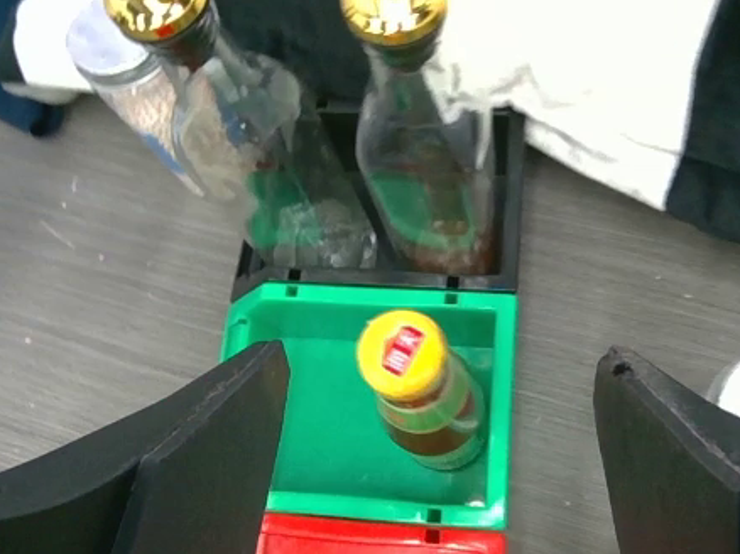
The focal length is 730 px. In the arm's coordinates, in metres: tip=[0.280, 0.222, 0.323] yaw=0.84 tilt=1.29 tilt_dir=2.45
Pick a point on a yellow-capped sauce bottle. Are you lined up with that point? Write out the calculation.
Yellow-capped sauce bottle: pixel (419, 380)
Spot straight below the gripper: (495, 495)
Offset right in the image ≈ -0.020 m
Offset up in the image ≈ 0.027 m
Image right, in the arm's axes = (cos(yaw), sin(yaw)) = (cos(0.84), sin(0.84)) = (0.667, 0.745)
Image up, in the arm's axes = (-sin(yaw), cos(yaw)) = (-0.745, 0.667)
Move = offset right × image right + offset up × image up = -0.020 × (0.667, 0.745) + 0.027 × (-0.745, 0.667) = (-0.033, 0.003) m
Target = tip + move = (0.280, 0.222) + (-0.033, 0.003) = (0.247, 0.225) m
Distance to move = √((-0.033)² + 0.003²) = 0.033 m
Lined up (within 0.02 m)? 0.033 ≥ 0.02, so no
